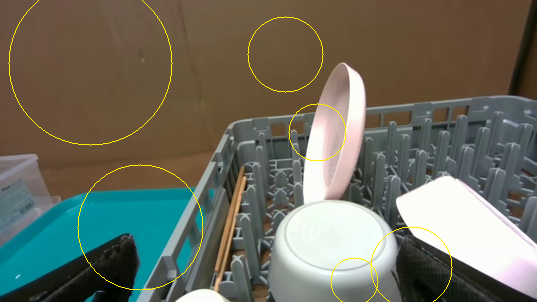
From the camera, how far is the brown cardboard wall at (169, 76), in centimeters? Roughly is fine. about 57 cm
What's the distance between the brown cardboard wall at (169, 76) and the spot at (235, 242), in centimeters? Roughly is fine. about 39 cm
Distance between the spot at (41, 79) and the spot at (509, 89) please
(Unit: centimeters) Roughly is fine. about 98 cm
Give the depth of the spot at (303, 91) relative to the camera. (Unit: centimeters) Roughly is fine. about 57 cm
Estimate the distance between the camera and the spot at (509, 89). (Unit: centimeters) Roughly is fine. about 56 cm
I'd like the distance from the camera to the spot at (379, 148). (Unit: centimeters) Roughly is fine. about 47 cm
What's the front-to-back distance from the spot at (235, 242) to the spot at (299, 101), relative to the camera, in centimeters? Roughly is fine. about 24 cm
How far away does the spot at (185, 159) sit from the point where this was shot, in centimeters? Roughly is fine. about 62 cm
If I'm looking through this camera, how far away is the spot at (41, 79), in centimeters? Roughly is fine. about 58 cm
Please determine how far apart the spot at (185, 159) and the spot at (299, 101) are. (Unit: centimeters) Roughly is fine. about 29 cm
